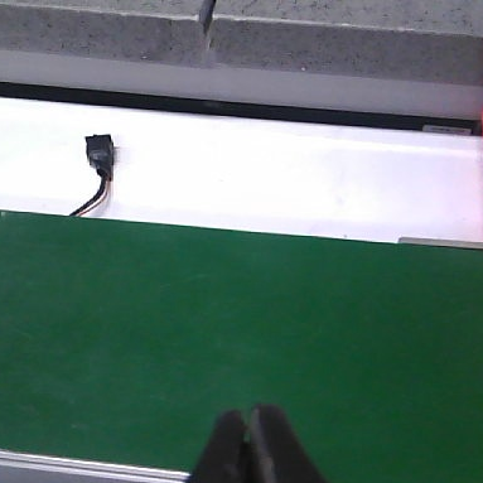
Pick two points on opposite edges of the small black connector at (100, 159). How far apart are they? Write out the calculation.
Real size ≈ 3.3 cm
Opposite edges: (100, 135), (100, 175)
Apparent size = 175 − 135 = 40 px
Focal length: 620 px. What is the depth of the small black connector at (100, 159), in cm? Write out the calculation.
Depth = focal length × real size ÷ apparent size = 620 × 3.3 ÷ 40 = 51.1 cm
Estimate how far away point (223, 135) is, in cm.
51.5
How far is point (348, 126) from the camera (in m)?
0.516
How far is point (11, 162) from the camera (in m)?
0.505
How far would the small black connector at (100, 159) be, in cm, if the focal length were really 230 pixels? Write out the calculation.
Depth = focal length × real size ÷ apparent size = 230 × 3.3 ÷ 40 = 19.0 cm
